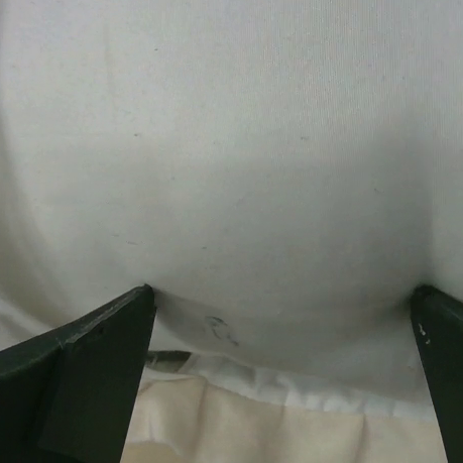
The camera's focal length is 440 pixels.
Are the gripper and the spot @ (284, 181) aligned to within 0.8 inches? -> nope
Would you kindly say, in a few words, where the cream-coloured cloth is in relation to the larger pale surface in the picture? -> Below it, at the bottom
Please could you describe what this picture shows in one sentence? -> A close-up shows two dark gripper fingers against a large pale grey-white fabric surface with small specks, with gathered white and cream cloth along the bottom.
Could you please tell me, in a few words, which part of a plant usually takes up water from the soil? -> The roots
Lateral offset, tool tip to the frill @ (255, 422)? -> left 0.6 inches
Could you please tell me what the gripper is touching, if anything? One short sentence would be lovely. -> The gripper's fingertips appear to be pressing against a pale grey-white fabric.
